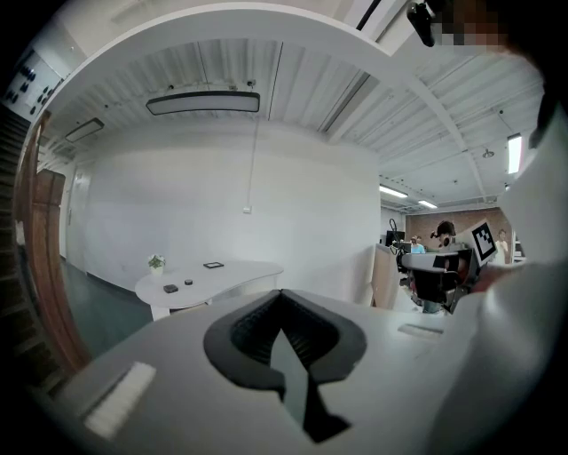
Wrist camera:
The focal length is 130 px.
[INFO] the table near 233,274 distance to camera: 40 in
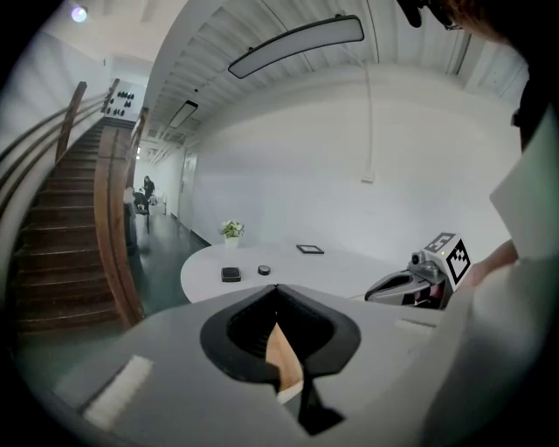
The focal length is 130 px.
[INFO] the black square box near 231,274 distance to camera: 17 in
